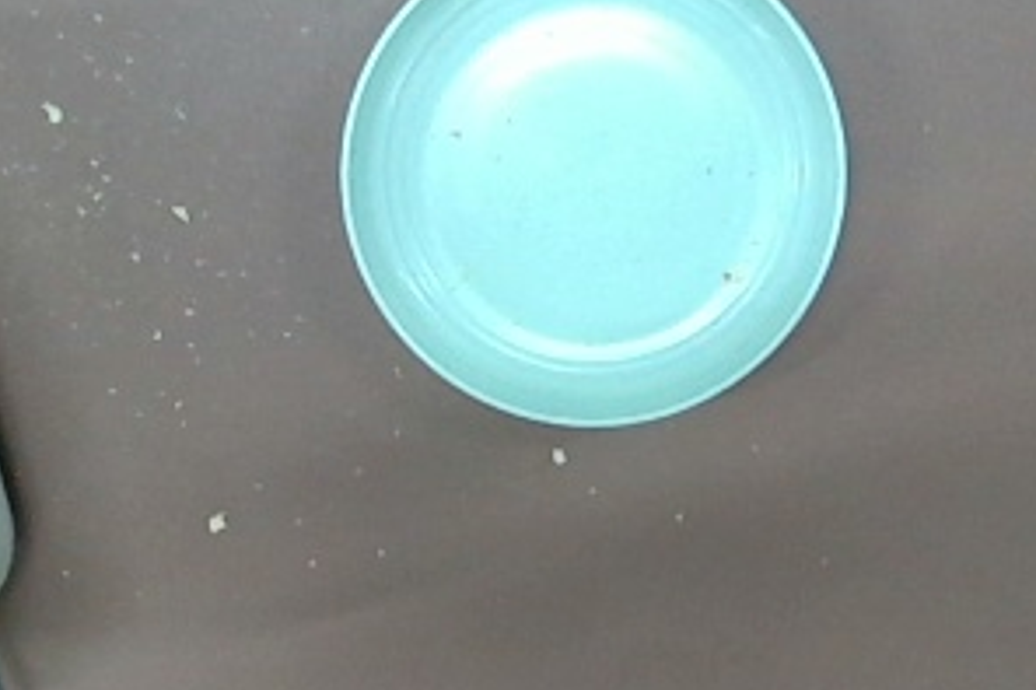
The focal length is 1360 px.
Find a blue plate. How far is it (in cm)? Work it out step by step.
Pixel: (596, 159)
Endpoints: (344, 173), (845, 173)
Size in pixels = 845 - 344 = 501 px
Real size ~ 19.8 cm
Depth = focal length * real size / size in pixels = 1360 * 19.8 / 501 = 53.7 cm
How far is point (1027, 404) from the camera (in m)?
0.571
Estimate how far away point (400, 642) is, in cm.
59.7
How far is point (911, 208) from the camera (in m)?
0.557
